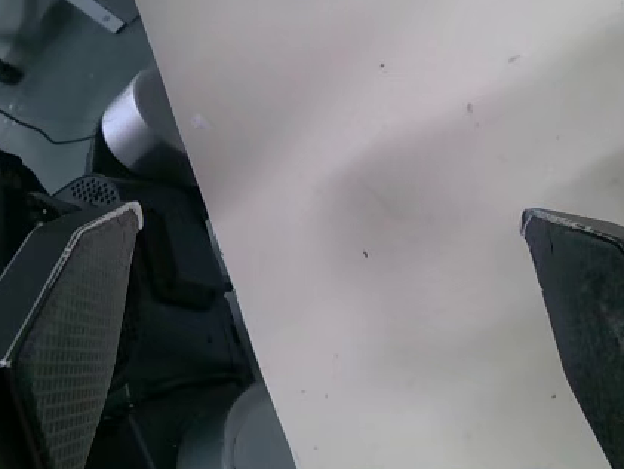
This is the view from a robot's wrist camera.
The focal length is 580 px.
What distance separates the spot at pixel (104, 276) from the camera?
0.086 m
depth of the spot at pixel (208, 450)
0.297 m
Judge whether the spot at pixel (317, 398) lies more than 0.2 m away from the camera. Answer yes or no.
no
Estimate depth: the spot at pixel (595, 328).
0.083 m
depth check: the spot at pixel (547, 31) vs the spot at pixel (8, 303), which is farther
the spot at pixel (547, 31)
